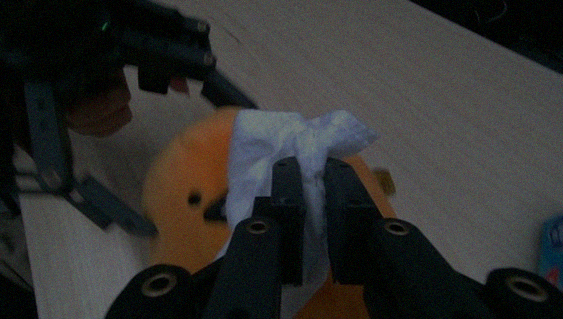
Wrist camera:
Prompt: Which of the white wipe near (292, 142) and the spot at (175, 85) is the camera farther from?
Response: The spot at (175, 85)

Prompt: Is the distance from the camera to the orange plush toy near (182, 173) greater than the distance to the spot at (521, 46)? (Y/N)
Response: N

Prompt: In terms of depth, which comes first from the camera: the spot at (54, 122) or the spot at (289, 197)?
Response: The spot at (289, 197)

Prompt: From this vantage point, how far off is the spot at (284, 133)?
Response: 0.113 meters

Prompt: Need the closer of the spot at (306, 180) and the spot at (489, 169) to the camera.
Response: The spot at (306, 180)

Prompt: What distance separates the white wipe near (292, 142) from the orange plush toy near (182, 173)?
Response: 0.047 meters

